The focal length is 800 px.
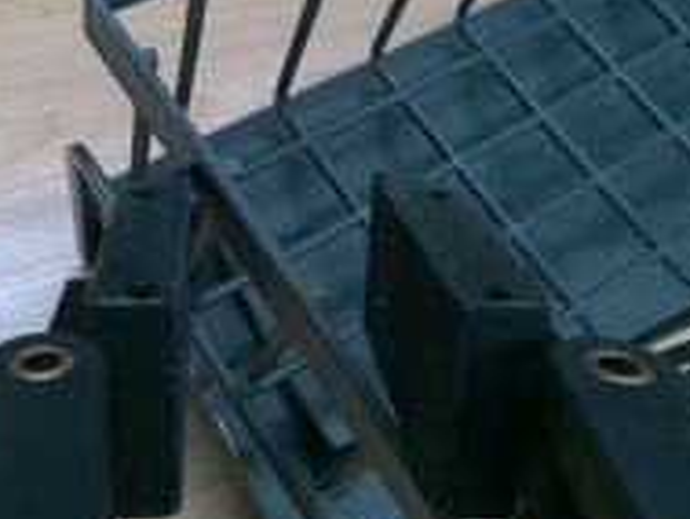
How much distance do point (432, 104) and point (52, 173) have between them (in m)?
0.109

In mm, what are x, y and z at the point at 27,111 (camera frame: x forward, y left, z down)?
(207, 88, -41)

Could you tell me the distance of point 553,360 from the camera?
77 millimetres

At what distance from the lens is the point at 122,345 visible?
0.075 meters

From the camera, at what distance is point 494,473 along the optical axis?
8.5 cm

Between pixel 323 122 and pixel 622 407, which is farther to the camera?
pixel 323 122

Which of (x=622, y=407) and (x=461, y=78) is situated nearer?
(x=622, y=407)

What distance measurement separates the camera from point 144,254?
83 millimetres

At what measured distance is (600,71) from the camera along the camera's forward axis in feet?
0.834

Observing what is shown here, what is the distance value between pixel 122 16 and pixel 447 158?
105 mm

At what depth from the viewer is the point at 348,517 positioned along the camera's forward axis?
18.1 centimetres

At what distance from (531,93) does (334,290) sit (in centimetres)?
9.3

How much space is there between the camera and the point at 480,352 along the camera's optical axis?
8.0 centimetres

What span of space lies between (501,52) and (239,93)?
81 mm

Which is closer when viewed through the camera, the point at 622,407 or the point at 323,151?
the point at 622,407

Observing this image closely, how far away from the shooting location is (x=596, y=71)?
0.833 ft

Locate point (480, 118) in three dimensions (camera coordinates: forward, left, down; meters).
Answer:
(0.235, -0.038, -0.041)
